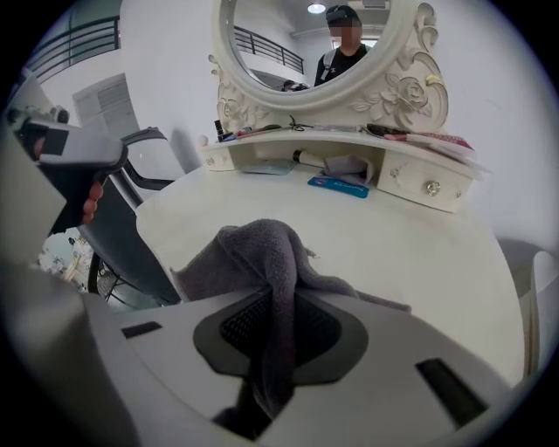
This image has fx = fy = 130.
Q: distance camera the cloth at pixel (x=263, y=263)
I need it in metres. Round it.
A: Around 0.10 m.
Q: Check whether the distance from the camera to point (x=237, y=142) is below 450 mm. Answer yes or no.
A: yes
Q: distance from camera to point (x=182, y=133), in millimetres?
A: Maybe 606 mm.
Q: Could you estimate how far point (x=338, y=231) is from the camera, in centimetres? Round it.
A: Close to 16 cm.
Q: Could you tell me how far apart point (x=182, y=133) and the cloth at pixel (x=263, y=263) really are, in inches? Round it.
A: About 38 in.
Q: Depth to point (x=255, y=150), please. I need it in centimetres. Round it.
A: Looks like 42 cm.
